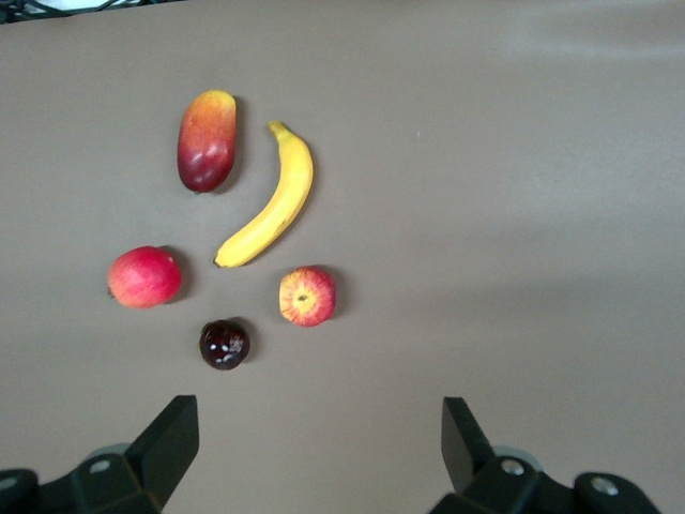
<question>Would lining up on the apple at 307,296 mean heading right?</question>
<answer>No.</answer>
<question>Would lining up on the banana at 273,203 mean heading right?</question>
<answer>No.</answer>
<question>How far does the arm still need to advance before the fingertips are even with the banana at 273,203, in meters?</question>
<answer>The banana at 273,203: 0.33 m.</answer>
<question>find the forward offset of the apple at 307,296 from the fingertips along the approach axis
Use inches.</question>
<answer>12 in along the approach axis.</answer>
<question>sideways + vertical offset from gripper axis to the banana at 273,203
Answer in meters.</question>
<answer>Shift 0.08 m left and 0.10 m up.</answer>
